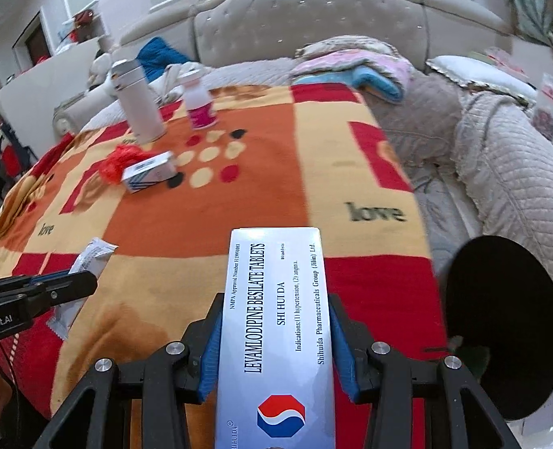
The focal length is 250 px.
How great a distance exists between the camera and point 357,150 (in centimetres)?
29.8

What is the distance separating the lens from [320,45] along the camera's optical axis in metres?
0.901

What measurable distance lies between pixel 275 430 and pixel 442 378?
0.201 feet

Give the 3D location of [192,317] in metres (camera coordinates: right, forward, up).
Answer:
(-0.066, 0.178, -0.072)

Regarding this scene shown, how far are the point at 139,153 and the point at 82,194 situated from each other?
0.165 meters

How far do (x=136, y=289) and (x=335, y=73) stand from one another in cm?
97.9

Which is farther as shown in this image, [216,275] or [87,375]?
[216,275]

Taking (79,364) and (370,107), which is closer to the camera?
(79,364)

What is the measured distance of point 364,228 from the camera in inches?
8.44

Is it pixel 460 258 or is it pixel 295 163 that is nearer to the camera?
pixel 460 258

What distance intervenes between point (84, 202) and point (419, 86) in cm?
117.9

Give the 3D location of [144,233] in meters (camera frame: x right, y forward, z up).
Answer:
(-0.148, 0.254, -0.008)

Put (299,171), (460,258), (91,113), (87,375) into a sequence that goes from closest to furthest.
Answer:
(87,375) → (460,258) → (299,171) → (91,113)

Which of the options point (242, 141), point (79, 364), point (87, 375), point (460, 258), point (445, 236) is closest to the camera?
point (87, 375)

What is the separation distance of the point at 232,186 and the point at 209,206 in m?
0.037

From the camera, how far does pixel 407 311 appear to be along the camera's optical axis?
0.161 meters

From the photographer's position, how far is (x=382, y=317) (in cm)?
15.9

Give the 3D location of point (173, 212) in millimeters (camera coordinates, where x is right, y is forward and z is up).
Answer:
(-118, 268, 14)

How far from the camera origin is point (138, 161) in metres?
0.316

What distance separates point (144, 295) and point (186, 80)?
34.1cm

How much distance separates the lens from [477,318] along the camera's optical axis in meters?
0.261

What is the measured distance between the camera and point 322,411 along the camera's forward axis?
7.2 centimetres

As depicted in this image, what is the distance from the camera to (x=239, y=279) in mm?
111
